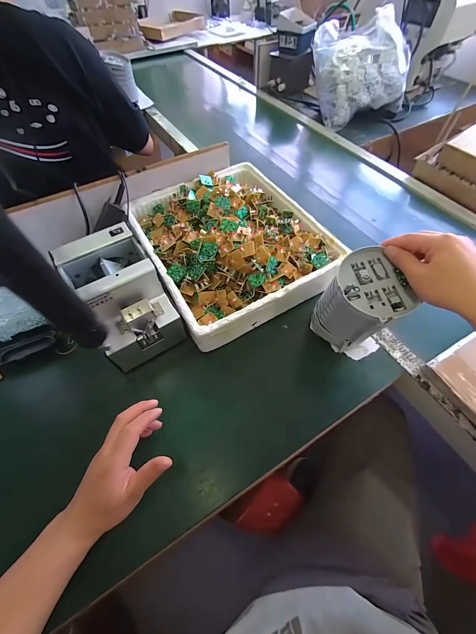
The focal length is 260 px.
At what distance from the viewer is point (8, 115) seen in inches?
26.01

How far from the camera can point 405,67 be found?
0.917 metres

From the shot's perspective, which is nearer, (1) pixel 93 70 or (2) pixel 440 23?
(1) pixel 93 70

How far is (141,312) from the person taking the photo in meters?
0.400

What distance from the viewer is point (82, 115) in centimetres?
71.5

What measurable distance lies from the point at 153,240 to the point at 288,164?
111.9 centimetres

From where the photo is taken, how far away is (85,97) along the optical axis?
2.295 feet

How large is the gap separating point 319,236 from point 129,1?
193.5 centimetres

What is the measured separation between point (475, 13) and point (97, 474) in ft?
6.224

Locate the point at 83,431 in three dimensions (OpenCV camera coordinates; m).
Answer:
(-0.296, 0.220, 0.503)

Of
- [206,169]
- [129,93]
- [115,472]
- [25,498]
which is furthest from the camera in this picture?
[129,93]

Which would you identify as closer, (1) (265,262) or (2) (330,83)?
(1) (265,262)

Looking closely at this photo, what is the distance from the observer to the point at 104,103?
0.743m

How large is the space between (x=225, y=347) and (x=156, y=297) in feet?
0.490

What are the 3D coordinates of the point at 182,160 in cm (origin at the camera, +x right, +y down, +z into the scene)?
(-12.4, -35.4, 59.3)

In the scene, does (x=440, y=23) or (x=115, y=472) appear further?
(x=440, y=23)

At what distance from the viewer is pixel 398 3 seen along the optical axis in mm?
1018

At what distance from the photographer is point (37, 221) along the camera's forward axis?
488mm

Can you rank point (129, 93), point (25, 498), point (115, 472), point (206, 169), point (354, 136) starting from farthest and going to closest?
point (129, 93) > point (354, 136) > point (206, 169) > point (25, 498) > point (115, 472)

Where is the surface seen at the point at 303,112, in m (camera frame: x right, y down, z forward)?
(0.276, -0.863, 1.104)

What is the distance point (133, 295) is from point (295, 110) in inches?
46.08

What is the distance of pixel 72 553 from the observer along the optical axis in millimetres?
285

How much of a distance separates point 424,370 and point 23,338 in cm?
71.3
